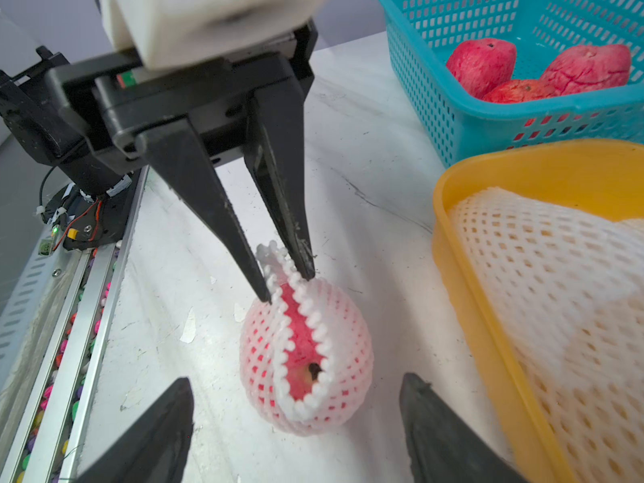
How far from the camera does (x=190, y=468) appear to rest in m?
0.178

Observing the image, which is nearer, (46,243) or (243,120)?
(243,120)

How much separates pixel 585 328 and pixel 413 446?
0.293 feet

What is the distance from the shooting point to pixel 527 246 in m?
0.151

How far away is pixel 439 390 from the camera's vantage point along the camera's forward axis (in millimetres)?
196

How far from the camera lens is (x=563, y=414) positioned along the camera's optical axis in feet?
0.503

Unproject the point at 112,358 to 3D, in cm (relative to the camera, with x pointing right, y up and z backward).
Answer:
(-18.6, -9.6, -22.2)

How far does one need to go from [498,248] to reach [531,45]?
431mm

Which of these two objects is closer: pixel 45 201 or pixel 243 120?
pixel 243 120

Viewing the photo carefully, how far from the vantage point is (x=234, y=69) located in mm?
99

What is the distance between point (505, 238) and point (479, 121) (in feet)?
0.313

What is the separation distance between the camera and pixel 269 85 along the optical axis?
0.103 meters

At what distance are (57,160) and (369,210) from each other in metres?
0.345

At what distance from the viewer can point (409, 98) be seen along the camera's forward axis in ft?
1.270

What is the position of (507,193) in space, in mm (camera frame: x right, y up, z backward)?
(136, 34, -218)

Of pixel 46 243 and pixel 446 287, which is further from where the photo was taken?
pixel 46 243

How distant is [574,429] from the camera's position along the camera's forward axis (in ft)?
0.491

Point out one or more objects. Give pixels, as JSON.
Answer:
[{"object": "foam net", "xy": [345, 334]}]
